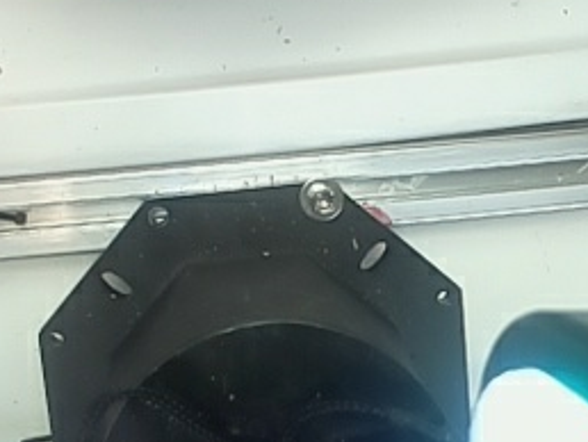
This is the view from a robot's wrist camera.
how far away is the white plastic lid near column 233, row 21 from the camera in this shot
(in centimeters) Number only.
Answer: 26.2
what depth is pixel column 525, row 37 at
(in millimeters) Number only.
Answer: 284
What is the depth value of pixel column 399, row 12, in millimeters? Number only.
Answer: 274
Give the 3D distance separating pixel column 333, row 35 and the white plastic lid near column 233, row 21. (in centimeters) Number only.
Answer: 3.6
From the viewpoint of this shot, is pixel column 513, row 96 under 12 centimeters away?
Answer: No.
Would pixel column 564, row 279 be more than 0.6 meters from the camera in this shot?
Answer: No.
